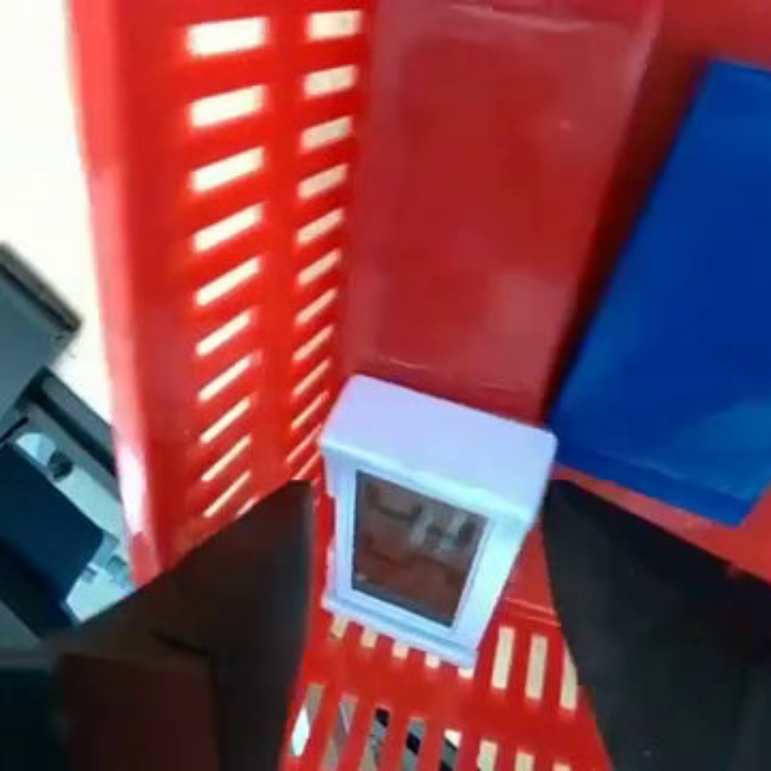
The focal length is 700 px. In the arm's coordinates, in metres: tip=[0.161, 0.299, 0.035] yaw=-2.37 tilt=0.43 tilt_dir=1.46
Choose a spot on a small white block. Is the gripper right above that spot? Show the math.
Small white block: at (429, 512)
Where the gripper would land: (425, 506)
Offset right in the picture ≈ 0.001 m
Offset up in the picture ≈ 0.003 m
Picture right, in the arm's axes = (cos(yaw), sin(yaw)) = (cos(-2.37), sin(-2.37)) = (-0.717, -0.697)
Picture up, in the arm's axes = (-sin(yaw), cos(yaw)) = (0.697, -0.717)
Move = offset right × picture right + offset up × picture up = 0.001 × (-0.717, -0.697) + 0.003 × (0.697, -0.717) = (0.001, -0.003) m
Target = tip + move = (0.161, 0.299) + (0.001, -0.003) = (0.162, 0.296) m
Distance to move = √(0.001² + (-0.003)²) = 0.003 m
Lined up (within 0.02 m)? 0.003 < 0.02, so yes
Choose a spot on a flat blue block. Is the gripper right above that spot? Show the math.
Flat blue block: at (763, 281)
Where the gripper would land: (425, 506)
Offset right in the picture ≈ 0.038 m
Offset up in the picture ≈ 0.037 m
Picture right, in the arm's axes = (cos(yaw), sin(yaw)) = (cos(-2.37), sin(-2.37)) = (-0.717, -0.697)
Picture up, in the arm's axes = (-sin(yaw), cos(yaw)) = (0.697, -0.717)
Move = offset right × picture right + offset up × picture up = 0.038 × (-0.717, -0.697) + 0.037 × (0.697, -0.717) = (-0.001, -0.053) m
Target = tip + move = (0.161, 0.299) + (-0.001, -0.053) = (0.160, 0.246) m
Distance to move = √((-0.001)² + (-0.053)²) = 0.053 m
Lined up (within 0.02 m)? 0.053 ≥ 0.02, so no
